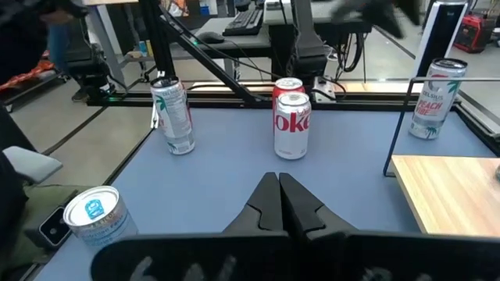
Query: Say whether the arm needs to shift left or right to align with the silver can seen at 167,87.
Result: In the photo, the silver can seen at 167,87 is found to the left of the gripper.
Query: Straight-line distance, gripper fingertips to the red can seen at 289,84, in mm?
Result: From the fingertips, the distance to the red can seen at 289,84 comes to 414 mm.
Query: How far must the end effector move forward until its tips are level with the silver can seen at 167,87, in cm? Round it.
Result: The approach depth from the fingertips to the silver can seen at 167,87 is about 36 cm.
